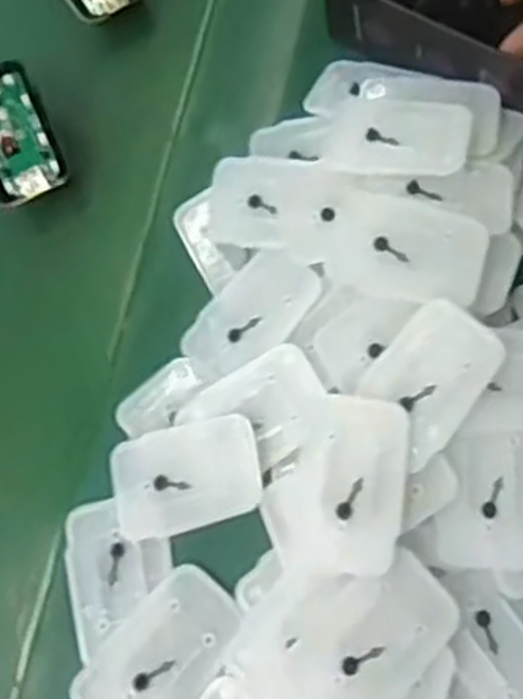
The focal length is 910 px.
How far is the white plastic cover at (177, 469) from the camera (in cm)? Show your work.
Edge pixels: (113, 494), (259, 461)
Actual span ≈ 6.7 cm
Span in pixels = √((259 − 113)² + (494 − 461)²) = 150 px
Distance from the camera = focal length × actual span ÷ span in pixels = 910 × 6.7 ÷ 150 = 40.6 cm
